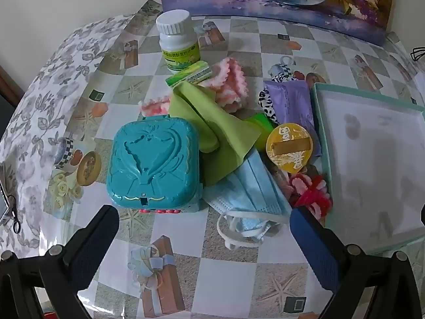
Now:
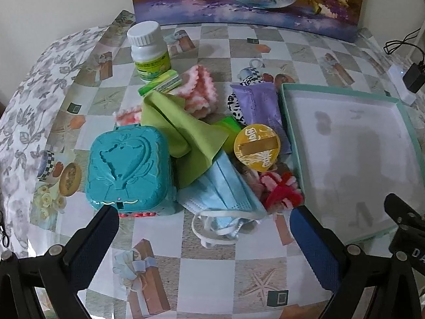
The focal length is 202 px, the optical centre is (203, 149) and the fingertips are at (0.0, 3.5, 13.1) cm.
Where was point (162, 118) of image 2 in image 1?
[192, 110]
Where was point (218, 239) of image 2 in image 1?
[242, 241]
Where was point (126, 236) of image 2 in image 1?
[145, 232]
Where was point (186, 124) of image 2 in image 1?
[218, 118]
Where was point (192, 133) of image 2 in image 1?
[223, 128]
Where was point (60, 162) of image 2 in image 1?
[79, 150]
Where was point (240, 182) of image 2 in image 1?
[271, 183]
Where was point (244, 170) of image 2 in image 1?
[275, 171]
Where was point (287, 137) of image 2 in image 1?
[318, 139]
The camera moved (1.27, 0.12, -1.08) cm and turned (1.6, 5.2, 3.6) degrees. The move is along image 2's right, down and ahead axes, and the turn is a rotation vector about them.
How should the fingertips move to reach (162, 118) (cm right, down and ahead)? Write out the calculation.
In image 1: (192, 110)
Lens distortion: small
Without the rotation = (192, 110) rotated by (-1.6, -5.2, -3.6) degrees = (171, 117)
Disparity in x = 171 - 162 = 9 px, too small to triangulate
Depth ~ 23.7 cm
Right of the camera = (x - centre x) * depth / focal length = (162 - 203) * 23.7 / 202 = -4.8 cm
Down from the camera = (y - centre y) * depth / focal length = (118 - 149) * 23.7 / 202 = -3.6 cm
Offset = (right, down, depth) - fingertips = (-4.8, -3.6, 23.7) - (0.0, 3.5, 13.1) = (-4.8, -7.1, 10.6) cm
Would closing now pinch that exact spot? no
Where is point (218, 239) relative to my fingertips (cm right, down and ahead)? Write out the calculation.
In image 1: (242, 241)
Lens distortion: too large to triangulate
Depth ~ 18.8 cm
Right of the camera ~ 1.5 cm
Down from the camera ~ 9.0 cm
Offset = (right, down, depth) - fingertips = (1.5, 9.0, 18.8) - (0.0, 3.5, 13.1) = (1.5, 5.5, 5.7) cm
Would closing now pinch that exact spot? no
